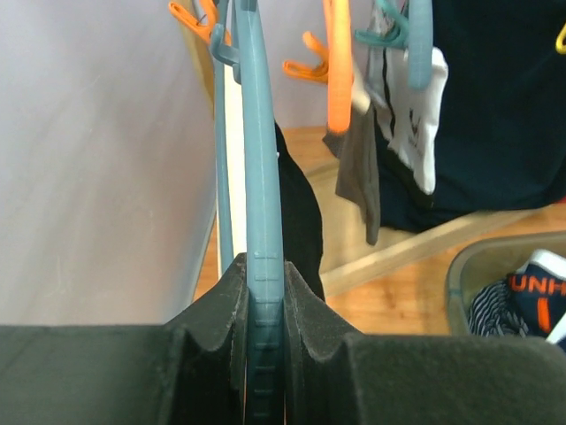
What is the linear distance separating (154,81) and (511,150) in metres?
0.540

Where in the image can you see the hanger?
[259, 177]

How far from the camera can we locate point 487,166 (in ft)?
1.850

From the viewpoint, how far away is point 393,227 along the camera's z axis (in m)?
0.656

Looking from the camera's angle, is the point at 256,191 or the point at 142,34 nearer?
the point at 256,191

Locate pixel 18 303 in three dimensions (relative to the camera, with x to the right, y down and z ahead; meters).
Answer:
(-0.247, 0.085, 0.343)

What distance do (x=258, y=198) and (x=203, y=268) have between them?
59.1 centimetres

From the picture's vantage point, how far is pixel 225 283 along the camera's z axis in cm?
10.9

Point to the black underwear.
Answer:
[299, 213]

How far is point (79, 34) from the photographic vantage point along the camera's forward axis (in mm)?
427

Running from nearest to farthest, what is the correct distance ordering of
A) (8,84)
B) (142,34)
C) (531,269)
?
(8,84) → (531,269) → (142,34)

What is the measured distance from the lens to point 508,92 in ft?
1.741

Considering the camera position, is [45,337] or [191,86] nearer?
[45,337]

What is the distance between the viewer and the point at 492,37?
51.1cm

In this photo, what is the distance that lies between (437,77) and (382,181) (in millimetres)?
401

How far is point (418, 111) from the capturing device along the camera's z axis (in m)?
0.340

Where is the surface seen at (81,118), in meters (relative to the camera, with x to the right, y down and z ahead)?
(-0.232, -0.109, 0.430)

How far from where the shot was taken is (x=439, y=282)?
59.5cm

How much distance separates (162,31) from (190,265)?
1.307 ft
